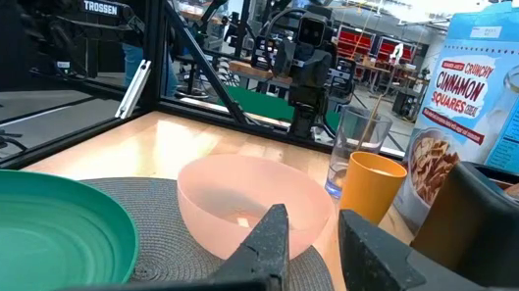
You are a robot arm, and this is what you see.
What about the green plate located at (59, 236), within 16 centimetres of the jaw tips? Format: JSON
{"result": false}
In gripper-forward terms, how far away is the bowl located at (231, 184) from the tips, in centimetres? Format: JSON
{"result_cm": 30}
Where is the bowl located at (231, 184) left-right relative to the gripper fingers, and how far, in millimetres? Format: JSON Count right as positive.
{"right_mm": -90}
